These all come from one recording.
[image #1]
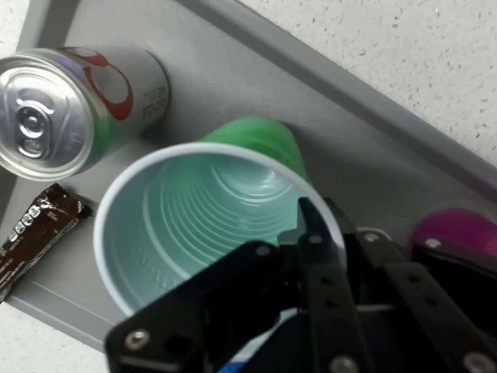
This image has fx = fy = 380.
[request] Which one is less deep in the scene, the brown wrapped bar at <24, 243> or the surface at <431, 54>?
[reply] Going with the surface at <431, 54>.
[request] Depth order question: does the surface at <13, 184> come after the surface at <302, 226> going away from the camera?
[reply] Yes.
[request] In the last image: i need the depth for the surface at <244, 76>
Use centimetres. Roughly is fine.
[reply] Roughly 25 centimetres.
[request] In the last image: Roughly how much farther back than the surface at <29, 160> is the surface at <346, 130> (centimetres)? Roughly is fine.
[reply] About 9 centimetres.
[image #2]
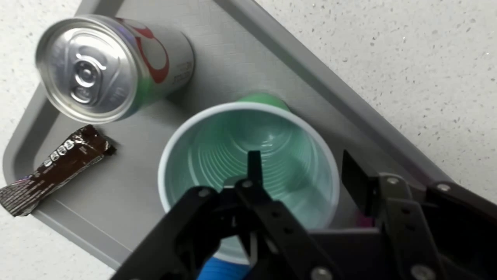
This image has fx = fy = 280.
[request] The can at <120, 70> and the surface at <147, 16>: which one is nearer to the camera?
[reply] The can at <120, 70> is closest.
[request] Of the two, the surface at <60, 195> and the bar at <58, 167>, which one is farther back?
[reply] The surface at <60, 195>, it's more distant.
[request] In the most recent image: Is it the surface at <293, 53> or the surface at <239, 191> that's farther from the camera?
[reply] The surface at <293, 53>, by depth.
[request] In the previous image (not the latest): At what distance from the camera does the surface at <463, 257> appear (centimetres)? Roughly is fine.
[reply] 11 centimetres or so.
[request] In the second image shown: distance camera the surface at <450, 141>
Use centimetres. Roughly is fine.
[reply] It's about 25 centimetres away.
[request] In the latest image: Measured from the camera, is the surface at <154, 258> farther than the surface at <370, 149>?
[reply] No.
